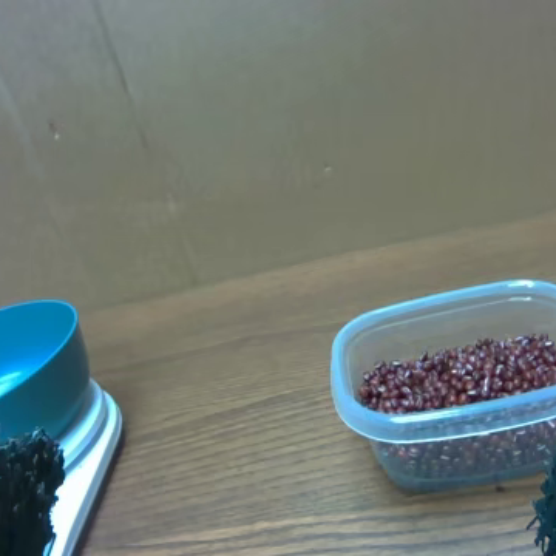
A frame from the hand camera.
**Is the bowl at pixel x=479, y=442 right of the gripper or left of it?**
right

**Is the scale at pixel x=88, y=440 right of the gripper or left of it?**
left

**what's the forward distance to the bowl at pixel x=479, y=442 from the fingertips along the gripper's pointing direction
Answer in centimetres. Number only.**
13.1

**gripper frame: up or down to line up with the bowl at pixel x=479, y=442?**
down

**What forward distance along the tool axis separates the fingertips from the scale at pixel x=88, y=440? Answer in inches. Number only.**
8.2

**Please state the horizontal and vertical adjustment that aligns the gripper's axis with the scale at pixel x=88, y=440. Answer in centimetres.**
left 16.2, down 18.9

